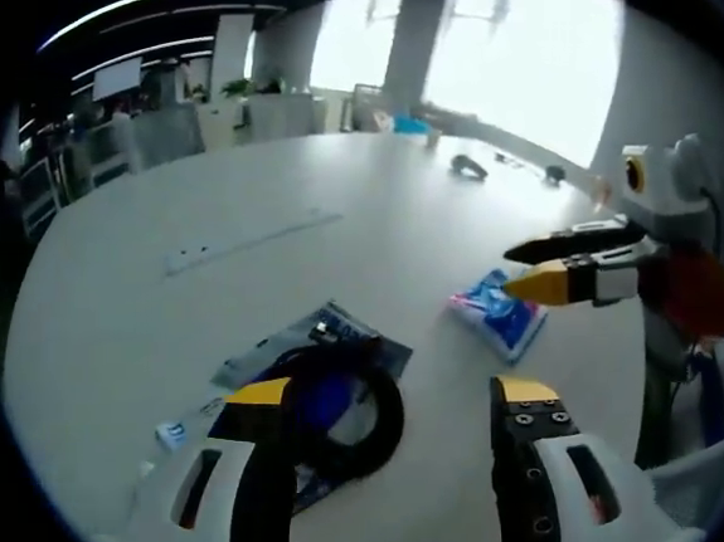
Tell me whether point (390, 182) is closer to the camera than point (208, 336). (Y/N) N
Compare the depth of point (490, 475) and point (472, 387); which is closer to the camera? point (490, 475)
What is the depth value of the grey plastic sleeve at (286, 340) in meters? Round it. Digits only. 0.24
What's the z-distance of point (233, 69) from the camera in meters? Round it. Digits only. 3.72
